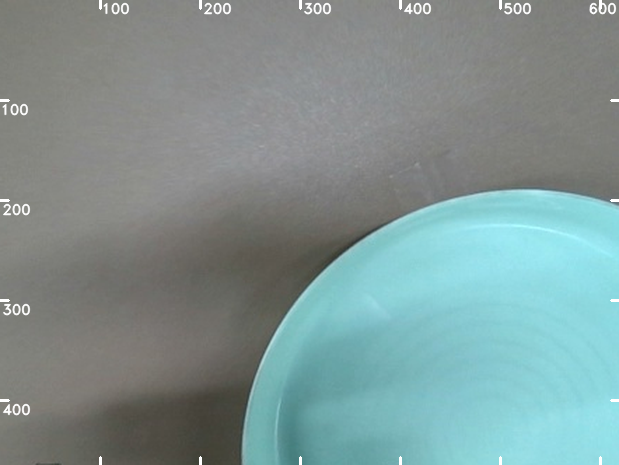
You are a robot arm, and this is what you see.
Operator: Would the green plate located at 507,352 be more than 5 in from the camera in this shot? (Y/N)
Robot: Y
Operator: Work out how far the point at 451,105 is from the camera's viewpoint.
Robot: Its depth is about 7.7 in.
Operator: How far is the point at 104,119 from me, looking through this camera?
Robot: The depth is 7.3 in.
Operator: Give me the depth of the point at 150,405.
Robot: Approximately 7.6 in.
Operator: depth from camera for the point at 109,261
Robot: Approximately 7.5 in.
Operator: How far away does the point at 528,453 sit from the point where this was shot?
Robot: I'd estimate 8.0 in.
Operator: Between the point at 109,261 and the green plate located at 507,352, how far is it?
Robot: Somewhere around 5.8 in.
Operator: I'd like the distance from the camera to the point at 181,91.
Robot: It's about 7.4 in away.
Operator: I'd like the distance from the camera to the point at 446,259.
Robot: About 7.7 in.
